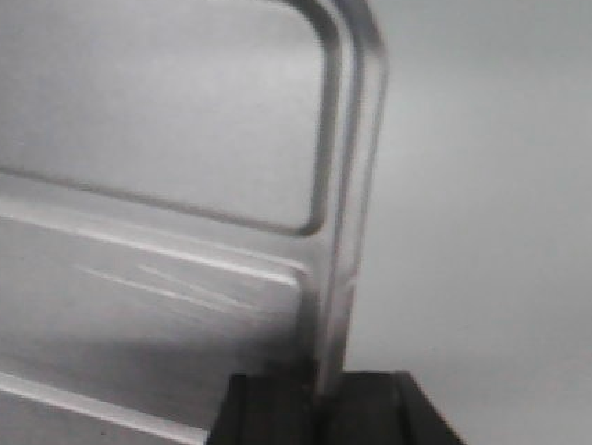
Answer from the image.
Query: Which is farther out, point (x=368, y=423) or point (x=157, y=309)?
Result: Point (x=157, y=309)
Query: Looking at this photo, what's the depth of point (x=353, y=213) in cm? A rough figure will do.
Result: ~11 centimetres
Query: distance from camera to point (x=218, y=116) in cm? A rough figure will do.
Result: ~11 centimetres
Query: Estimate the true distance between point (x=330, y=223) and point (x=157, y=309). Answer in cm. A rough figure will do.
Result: ~4 centimetres
